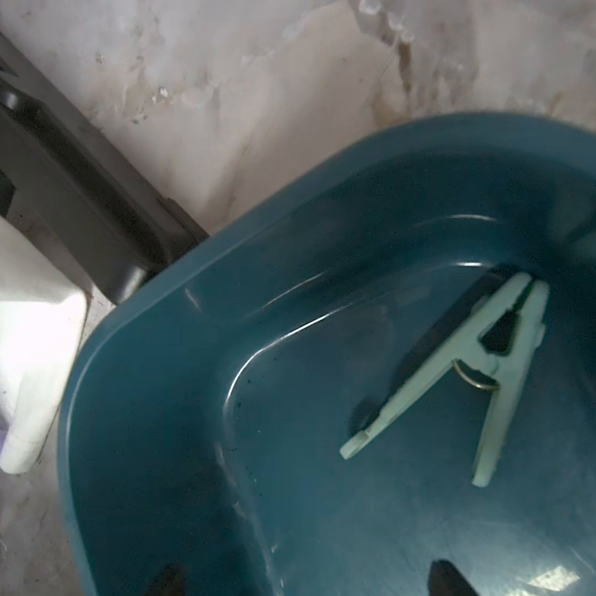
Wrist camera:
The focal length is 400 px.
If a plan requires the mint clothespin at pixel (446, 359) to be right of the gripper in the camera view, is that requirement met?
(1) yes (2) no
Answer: 1
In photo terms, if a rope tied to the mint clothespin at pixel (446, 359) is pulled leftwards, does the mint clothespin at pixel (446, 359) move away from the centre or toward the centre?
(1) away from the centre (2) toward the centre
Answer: 2
